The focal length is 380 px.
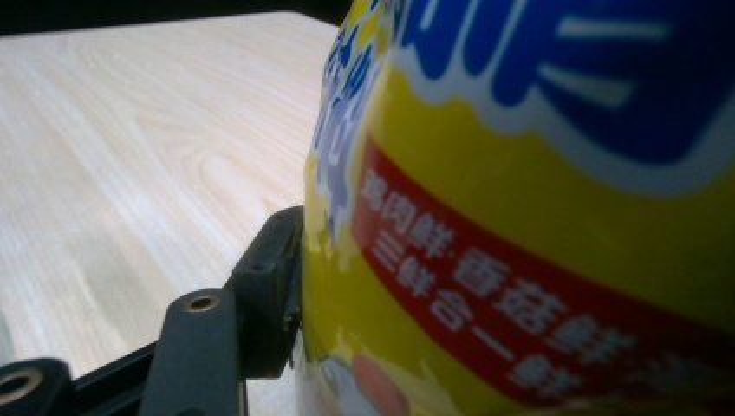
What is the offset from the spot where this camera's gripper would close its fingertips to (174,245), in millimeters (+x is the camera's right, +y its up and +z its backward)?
(-109, -13, -83)

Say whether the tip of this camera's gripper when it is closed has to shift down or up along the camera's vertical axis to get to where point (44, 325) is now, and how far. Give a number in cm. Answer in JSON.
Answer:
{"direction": "down", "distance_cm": 4.2}

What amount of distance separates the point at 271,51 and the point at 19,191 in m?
0.310

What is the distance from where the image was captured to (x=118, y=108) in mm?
313

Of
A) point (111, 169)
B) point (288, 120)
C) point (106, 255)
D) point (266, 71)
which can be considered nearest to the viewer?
point (106, 255)

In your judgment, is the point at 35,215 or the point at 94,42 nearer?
the point at 35,215

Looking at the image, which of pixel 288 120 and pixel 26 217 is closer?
pixel 26 217

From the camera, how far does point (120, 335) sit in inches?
6.03

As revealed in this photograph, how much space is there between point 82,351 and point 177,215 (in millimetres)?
84

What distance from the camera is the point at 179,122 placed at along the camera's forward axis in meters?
0.301

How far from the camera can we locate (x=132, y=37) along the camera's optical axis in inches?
18.05

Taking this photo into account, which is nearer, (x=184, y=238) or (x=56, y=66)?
(x=184, y=238)

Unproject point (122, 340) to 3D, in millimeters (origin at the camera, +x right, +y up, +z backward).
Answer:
(-99, -54, -151)

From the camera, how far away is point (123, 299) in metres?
0.167

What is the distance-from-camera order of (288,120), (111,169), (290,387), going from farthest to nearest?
(288,120) → (111,169) → (290,387)

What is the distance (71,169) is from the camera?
242 mm

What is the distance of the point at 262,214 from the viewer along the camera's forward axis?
22.0cm

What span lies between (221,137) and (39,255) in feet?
0.451

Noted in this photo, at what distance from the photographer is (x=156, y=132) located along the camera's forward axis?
11.25 inches

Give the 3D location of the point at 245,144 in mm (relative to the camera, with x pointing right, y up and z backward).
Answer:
(-90, 47, -280)

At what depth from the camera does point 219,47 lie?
45.3cm

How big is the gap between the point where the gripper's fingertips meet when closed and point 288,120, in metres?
0.232

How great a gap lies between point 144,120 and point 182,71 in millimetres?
110

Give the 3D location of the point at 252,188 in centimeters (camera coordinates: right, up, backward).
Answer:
(-7.2, 1.2, -23.8)

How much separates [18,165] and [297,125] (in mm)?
186
